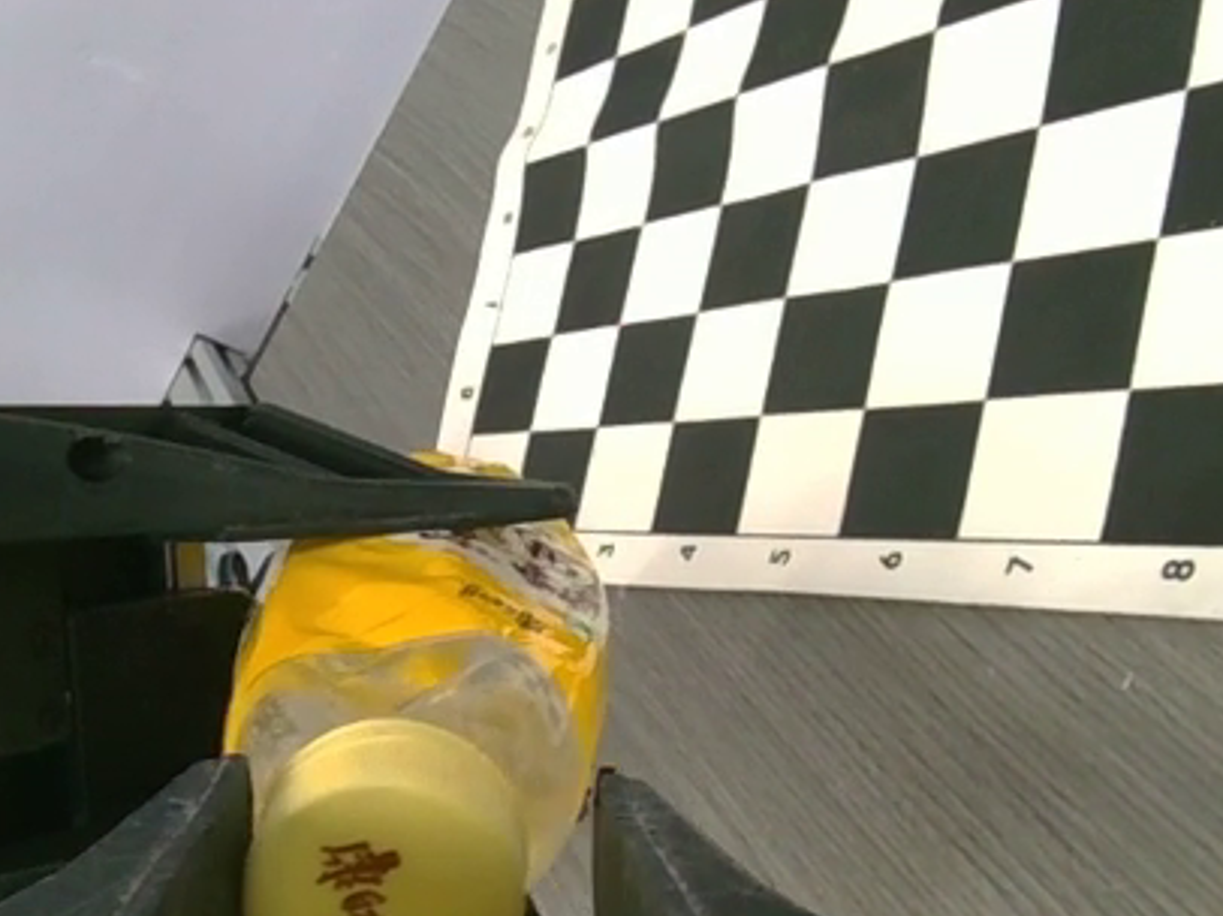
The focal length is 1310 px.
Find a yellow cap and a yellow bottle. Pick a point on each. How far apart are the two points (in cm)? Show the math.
Yellow cap: at (393, 845), depth ≈ 13.2 cm
Yellow bottle: at (456, 685), depth ≈ 16.4 cm
Difference in the image plane ≈ 1.7 cm
Depth difference = 16.4 − 13.2 = 3.2 cm
Straight-line distance = √(difference in the image plane² + depth difference²) = √(1.7² + 3.2²) = 3.6 cm
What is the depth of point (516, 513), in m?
0.226
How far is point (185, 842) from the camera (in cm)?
11.6
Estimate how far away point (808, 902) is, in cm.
34.0
